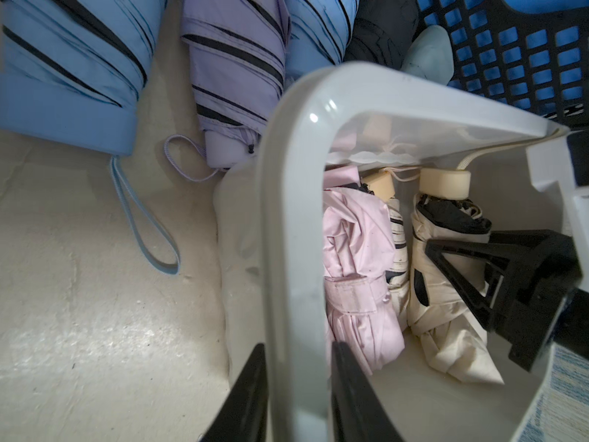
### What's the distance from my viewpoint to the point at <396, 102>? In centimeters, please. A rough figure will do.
8 centimeters or so.

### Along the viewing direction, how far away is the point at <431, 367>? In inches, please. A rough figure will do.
The depth is 9 inches.

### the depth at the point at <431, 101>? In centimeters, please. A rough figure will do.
Looks like 9 centimeters.

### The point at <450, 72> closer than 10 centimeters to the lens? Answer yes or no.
No.

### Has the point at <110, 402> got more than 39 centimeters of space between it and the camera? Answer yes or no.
No.

